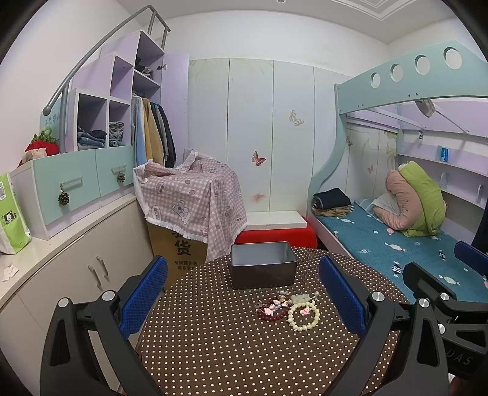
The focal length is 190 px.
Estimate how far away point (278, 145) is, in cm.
163.4
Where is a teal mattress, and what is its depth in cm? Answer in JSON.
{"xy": [381, 240], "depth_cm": 107.3}
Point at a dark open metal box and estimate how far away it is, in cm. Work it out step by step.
Location: (262, 269)
Edges: (229, 267), (297, 263)
Size in pixels = √((297 - 229)² + (267 - 263)²) = 68 px
True size ≈ 14.5 cm
Distance from the camera = focal length · true size / size in pixels = 190 · 14.5 / 68 = 40.5 cm
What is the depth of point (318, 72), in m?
1.402
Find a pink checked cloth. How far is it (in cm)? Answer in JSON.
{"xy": [188, 197], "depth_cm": 94.3}
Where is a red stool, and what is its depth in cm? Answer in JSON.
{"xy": [275, 236], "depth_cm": 148.9}
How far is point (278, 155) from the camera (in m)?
1.662
